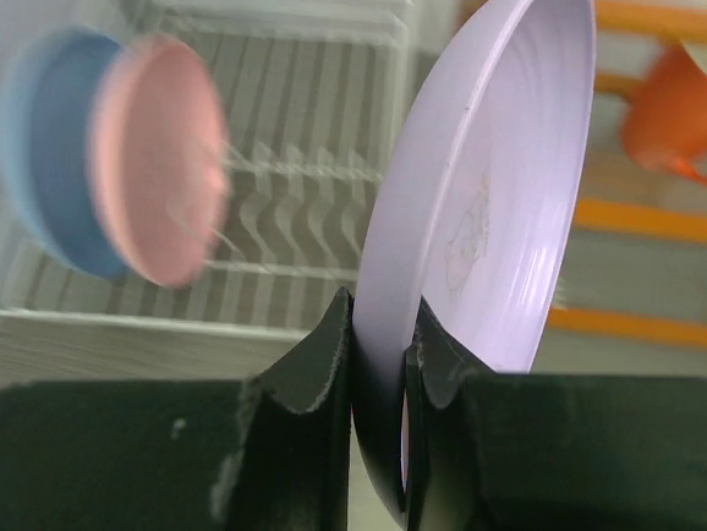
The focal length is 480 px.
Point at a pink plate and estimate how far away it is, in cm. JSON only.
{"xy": [159, 120], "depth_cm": 38.6}
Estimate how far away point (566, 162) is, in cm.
24.4
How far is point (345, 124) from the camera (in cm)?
52.5
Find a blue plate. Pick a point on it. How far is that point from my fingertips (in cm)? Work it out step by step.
Where the fingertips would meet: pixel (381, 299), depth ≈ 14.9 cm
Blue plate: pixel (53, 78), depth ≈ 32.8 cm
Forward = object depth − fingertip depth = 32.8 − 14.9 = 17.9 cm
Right of the fingertips ≈ -23.1 cm
Down from the fingertips ≈ -12.9 cm
Distance = √(forward² + right² + down²) = √(17.9² + (-23.1)² + (-12.9)²) = 31.9 cm
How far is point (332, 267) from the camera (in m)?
0.468
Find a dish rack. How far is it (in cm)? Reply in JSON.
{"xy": [302, 32], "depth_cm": 56.9}
